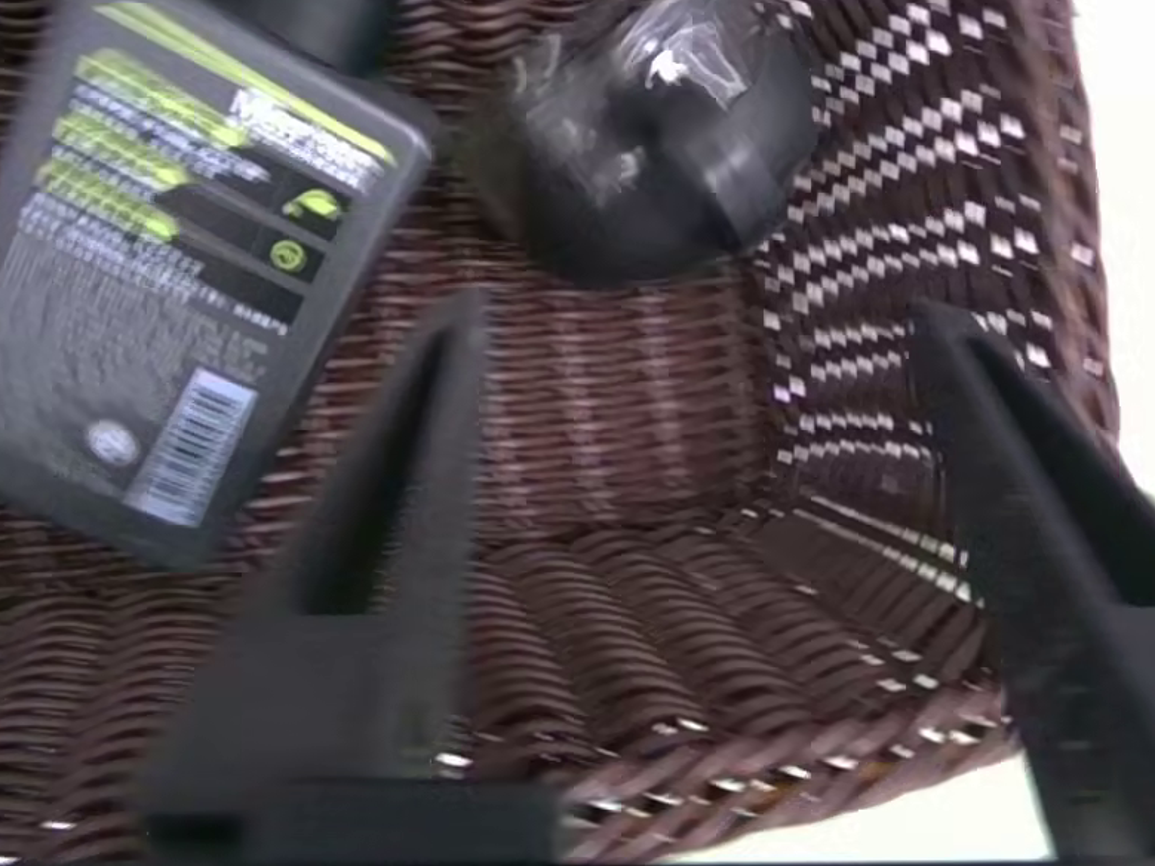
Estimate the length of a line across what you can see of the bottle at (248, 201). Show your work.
Actual size ≈ 6.9 cm
Opposite edges: (18, 108), (378, 254)
Size in pixels = √((378 - 18)² + (254 - 108)²) = 388 px
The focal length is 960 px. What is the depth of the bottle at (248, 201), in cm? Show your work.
Depth = focal length · actual size / size in pixels = 960 · 6.9 / 388 = 17.1 cm
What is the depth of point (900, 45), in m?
0.215
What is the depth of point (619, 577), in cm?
22.4
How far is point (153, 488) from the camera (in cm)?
17.8
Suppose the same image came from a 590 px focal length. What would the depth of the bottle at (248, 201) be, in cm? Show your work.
Depth = focal length · actual size / size in pixels = 590 · 6.9 / 388 = 10.5 cm
